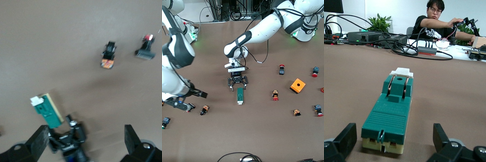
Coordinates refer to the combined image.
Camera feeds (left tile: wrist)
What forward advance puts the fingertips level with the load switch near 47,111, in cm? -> 26.8 cm.
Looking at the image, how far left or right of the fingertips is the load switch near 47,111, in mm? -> 147 mm left.
